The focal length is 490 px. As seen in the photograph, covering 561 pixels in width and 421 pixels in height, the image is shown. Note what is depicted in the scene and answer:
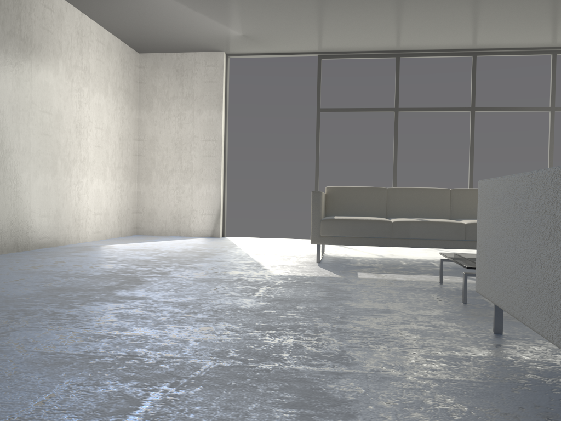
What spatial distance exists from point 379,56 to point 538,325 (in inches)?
223

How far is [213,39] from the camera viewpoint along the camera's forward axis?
603cm

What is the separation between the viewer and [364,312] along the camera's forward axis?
7.25 feet

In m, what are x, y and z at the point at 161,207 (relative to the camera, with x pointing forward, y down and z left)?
(6.67, -0.04, 1.63)

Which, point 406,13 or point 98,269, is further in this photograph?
point 406,13

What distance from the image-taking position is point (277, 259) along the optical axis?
422cm

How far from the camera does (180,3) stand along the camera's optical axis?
495 cm

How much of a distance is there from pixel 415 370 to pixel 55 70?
4.65 metres

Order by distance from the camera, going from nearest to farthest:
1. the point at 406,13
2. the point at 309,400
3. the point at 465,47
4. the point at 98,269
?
the point at 309,400 < the point at 98,269 < the point at 406,13 < the point at 465,47

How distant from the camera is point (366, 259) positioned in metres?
4.38

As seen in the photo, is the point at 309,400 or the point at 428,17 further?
the point at 428,17

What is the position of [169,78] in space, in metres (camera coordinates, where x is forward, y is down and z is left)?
(6.63, -1.80, 1.51)

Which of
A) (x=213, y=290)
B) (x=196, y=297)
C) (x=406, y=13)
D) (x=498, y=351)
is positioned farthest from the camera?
(x=406, y=13)

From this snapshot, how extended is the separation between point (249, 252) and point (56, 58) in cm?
272

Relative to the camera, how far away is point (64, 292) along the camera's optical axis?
8.27 feet

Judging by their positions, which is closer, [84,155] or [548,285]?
[548,285]

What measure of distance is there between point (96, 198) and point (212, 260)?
90.8 inches

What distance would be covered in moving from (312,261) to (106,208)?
301cm

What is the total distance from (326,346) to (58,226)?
13.3ft

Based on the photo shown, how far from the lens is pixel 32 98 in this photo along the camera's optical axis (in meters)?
4.46

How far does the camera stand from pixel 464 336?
6.00ft

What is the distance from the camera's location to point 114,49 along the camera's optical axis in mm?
5982

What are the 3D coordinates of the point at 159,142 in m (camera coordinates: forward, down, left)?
(6.66, -0.93, 1.66)
